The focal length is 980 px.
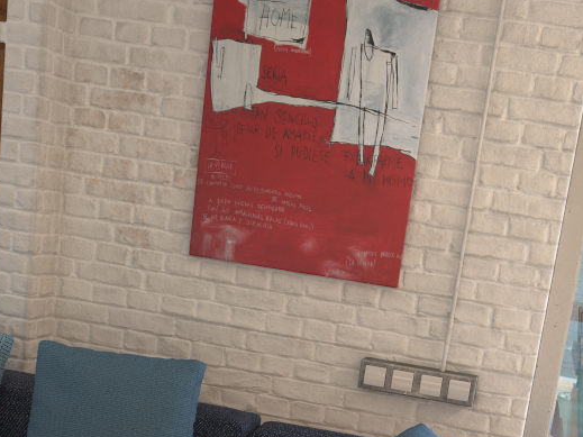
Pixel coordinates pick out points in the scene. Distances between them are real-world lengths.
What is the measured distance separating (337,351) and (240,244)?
49cm

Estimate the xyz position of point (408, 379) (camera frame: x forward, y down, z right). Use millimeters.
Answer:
(3287, 529, 391)

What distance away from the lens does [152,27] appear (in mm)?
3635

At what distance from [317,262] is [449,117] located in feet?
2.12

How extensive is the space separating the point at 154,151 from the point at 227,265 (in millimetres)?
461

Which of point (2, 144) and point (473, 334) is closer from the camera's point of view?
point (473, 334)

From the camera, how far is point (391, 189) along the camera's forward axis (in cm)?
338

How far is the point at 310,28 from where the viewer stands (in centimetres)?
346

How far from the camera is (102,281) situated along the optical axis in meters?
3.66

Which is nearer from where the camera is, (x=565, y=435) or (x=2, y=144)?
(x=565, y=435)

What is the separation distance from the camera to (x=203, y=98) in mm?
3582

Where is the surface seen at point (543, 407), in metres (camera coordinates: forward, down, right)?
(3.28, 0.63, 0.86)

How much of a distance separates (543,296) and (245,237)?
1039 millimetres

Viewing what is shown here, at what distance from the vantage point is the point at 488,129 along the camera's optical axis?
333cm

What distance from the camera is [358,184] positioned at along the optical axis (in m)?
3.40

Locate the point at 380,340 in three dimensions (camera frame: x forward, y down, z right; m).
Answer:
(3.40, 0.41, 0.30)

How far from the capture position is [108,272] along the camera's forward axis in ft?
12.0

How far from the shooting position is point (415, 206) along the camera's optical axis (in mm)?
3386

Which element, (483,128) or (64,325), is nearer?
(483,128)

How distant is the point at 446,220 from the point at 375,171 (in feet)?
0.94

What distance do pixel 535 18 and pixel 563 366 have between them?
1128mm
